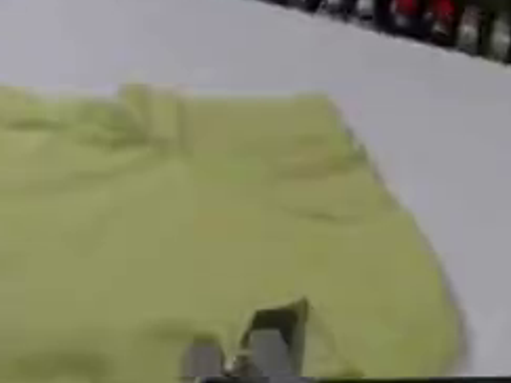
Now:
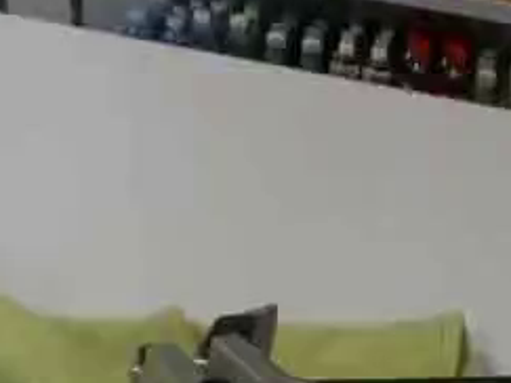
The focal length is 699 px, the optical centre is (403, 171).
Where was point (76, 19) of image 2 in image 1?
out of view
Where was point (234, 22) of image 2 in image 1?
out of view
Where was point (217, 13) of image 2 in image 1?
out of view
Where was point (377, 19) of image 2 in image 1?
out of view
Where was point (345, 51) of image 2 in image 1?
out of view
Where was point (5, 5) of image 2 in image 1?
out of view
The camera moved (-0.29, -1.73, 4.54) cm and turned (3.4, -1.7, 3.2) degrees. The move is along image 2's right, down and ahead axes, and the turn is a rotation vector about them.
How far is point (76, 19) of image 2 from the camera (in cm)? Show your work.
In image 1: out of view, so can't triangulate
Estimated depth ≈ 132.3 cm
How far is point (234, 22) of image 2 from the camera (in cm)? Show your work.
In image 1: out of view, so can't triangulate
Estimated depth ≈ 139.6 cm
